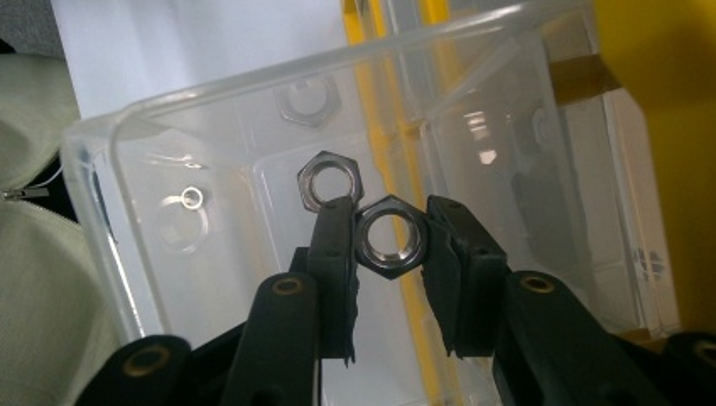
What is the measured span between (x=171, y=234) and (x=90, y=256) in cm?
9.2

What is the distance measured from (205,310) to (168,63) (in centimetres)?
23.2

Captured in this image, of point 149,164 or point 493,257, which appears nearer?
point 493,257

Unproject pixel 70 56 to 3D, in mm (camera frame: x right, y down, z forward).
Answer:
(-259, -132, 329)

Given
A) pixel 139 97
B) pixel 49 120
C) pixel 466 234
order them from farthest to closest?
1. pixel 49 120
2. pixel 139 97
3. pixel 466 234

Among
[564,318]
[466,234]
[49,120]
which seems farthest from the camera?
[49,120]

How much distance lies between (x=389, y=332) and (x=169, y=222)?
234 millimetres

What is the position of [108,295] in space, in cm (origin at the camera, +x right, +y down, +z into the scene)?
(-25.7, 9.5, 37.6)

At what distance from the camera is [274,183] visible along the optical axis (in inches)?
13.62

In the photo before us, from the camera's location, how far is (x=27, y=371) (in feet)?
1.061

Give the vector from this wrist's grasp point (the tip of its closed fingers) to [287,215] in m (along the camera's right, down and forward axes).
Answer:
(-0.074, 0.006, 0.236)

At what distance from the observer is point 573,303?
0.067 m

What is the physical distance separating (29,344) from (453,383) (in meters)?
0.381

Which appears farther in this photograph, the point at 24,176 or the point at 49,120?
the point at 49,120

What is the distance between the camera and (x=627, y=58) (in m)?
0.049

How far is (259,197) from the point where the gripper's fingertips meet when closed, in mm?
254

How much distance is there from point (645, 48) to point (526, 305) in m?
0.043

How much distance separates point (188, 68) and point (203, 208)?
0.130 meters

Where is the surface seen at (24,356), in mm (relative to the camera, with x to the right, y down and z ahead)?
(-291, 134, 319)

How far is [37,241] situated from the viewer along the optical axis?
13.09 inches

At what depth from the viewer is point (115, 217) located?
0.339 metres

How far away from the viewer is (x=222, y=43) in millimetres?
337

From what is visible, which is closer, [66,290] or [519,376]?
[519,376]

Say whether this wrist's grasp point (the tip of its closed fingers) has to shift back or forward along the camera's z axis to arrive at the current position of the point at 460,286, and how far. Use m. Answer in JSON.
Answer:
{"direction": "back", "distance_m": 0.034}

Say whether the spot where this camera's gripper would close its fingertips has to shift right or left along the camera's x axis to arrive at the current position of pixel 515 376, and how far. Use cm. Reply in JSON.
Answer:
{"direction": "right", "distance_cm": 2.1}

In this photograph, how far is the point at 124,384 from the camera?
0.052 metres

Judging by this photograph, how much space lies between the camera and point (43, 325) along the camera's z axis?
0.331 m
